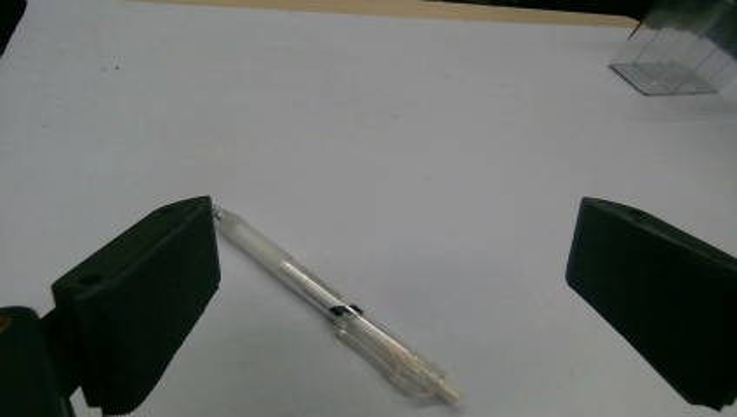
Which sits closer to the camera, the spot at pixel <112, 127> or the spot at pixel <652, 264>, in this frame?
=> spot at pixel <652, 264>
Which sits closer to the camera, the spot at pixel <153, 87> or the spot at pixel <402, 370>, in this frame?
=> spot at pixel <402, 370>
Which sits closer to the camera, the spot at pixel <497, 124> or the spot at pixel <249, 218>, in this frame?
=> spot at pixel <249, 218>
